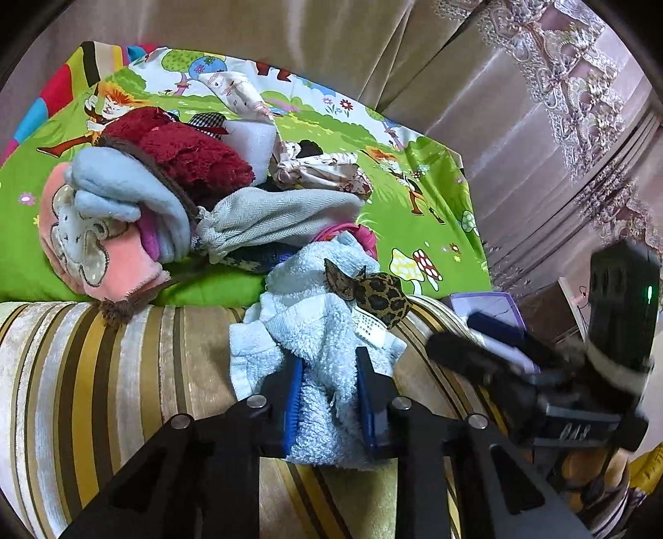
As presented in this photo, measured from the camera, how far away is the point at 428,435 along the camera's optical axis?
0.198 feet

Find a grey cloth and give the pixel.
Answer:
(282, 216)

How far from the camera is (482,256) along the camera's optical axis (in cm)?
50.8

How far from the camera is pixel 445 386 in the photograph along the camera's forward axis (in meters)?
0.147

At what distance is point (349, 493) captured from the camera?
7.9cm

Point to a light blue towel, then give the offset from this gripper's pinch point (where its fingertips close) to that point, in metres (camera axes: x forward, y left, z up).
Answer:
(315, 332), offset (-0.014, 0.005, 0.014)

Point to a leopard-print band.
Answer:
(381, 290)

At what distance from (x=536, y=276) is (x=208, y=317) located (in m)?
1.997

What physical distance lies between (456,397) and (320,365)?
0.340 ft

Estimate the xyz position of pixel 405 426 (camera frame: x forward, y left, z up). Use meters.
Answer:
(0.067, -0.024, -0.042)

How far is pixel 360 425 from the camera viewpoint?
8.4cm

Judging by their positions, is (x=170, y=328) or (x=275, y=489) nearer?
(x=275, y=489)

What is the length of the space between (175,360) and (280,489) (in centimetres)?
7.0

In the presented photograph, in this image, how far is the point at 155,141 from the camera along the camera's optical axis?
4.36 inches

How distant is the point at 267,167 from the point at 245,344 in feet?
0.531

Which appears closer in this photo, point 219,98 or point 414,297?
point 219,98

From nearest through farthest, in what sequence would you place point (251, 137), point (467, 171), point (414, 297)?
point (251, 137) < point (414, 297) < point (467, 171)

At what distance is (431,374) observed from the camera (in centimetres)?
15.0

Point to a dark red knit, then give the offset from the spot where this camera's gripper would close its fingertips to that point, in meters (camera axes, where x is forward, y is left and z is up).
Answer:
(187, 154), offset (-0.014, 0.080, 0.111)

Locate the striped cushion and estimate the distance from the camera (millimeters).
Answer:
(124, 365), 82 millimeters

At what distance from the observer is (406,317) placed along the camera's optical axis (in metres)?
0.196

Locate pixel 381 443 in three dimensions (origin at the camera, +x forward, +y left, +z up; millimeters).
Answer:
(64, -16, -46)
